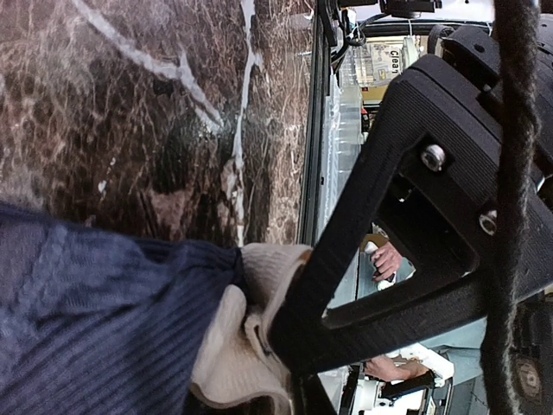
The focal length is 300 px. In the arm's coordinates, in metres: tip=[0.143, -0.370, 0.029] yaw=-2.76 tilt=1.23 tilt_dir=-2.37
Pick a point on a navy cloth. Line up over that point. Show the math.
Navy cloth: at (106, 313)
Spot straight below the gripper: (218, 353)
Offset right in the picture ≈ -0.048 m
Offset up in the picture ≈ 0.036 m
Picture right, in the arm's axes = (cos(yaw), sin(yaw)) = (cos(-2.76), sin(-2.76)) = (-0.928, -0.372)
Picture up, in the arm's axes = (-sin(yaw), cos(yaw)) = (0.372, -0.928)
Move = offset right × picture right + offset up × picture up = -0.048 × (-0.928, -0.372) + 0.036 × (0.372, -0.928) = (0.058, -0.016) m
Target = tip + move = (0.143, -0.370) + (0.058, -0.016) = (0.201, -0.386) m
Length of the move = √(0.058² + (-0.016)²) = 0.060 m
Lined up before the move (within 0.02 m)? 0.060 ≥ 0.02, so no
